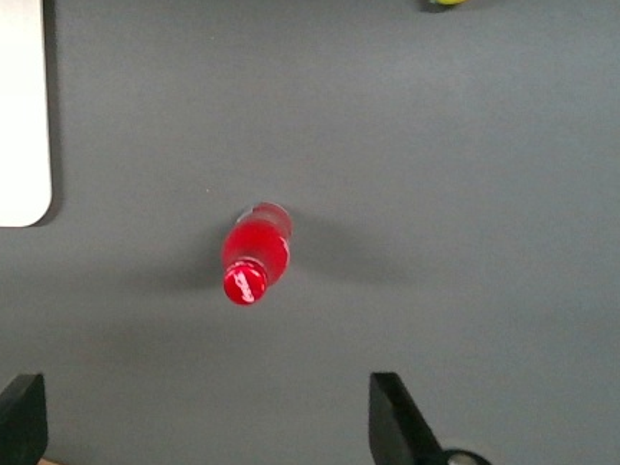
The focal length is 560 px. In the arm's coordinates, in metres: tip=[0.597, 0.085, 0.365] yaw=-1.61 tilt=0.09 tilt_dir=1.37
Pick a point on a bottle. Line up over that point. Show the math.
Bottle: pixel (256, 250)
Spot straight below the gripper: (261, 212)
Gap right in the picture ~ 0.001 m
Gap up in the picture ~ -0.012 m
Picture right, in the arm's axes = (cos(yaw), sin(yaw)) = (cos(-1.61), sin(-1.61)) = (-0.039, -0.999)
Picture up, in the arm's axes = (-sin(yaw), cos(yaw)) = (0.999, -0.039)
Move = gap right * picture right + gap up * picture up = 0.001 * (-0.039, -0.999) + (-0.012) * (0.999, -0.039) = (-0.012, -0.001) m
New position = tip + move = (0.597, 0.085) + (-0.012, -0.001) = (0.585, 0.084) m
Distance to move = sqrt((-0.012)**2 + (-0.001)**2) = 0.012 m
Lined up to begin with (within 0.02 m)? 0.012 < 0.02, so yes
